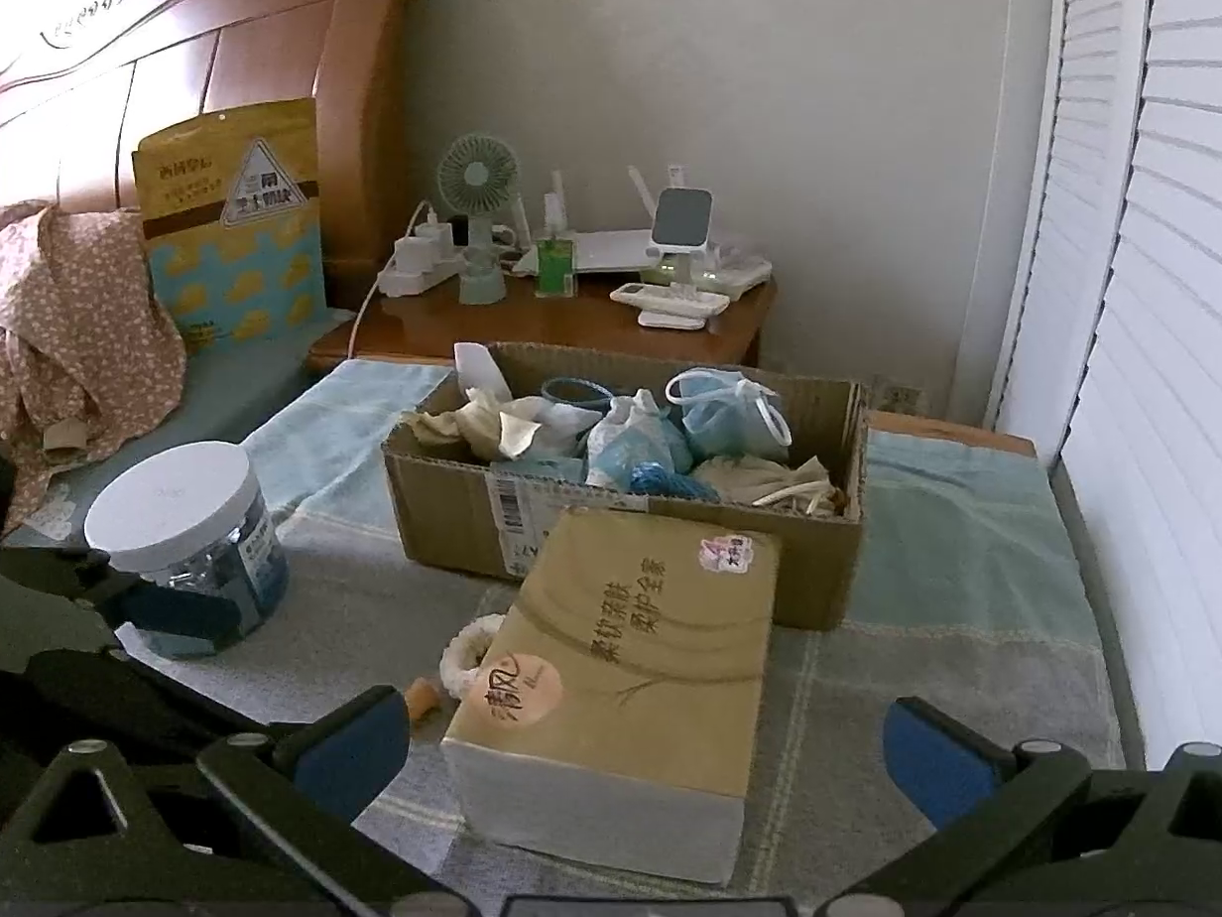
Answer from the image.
Where the wooden nightstand @ (418, 327) currently is, that's where the cardboard box @ (600, 739) should go; what's the move in the camera's left/right, up/down and forward/back directions?
left: 10.3 in, up: 11.7 in and forward: 23.1 in
In terms of width, is the cardboard box @ (600, 739) larger than 7 in? (yes/no)
no
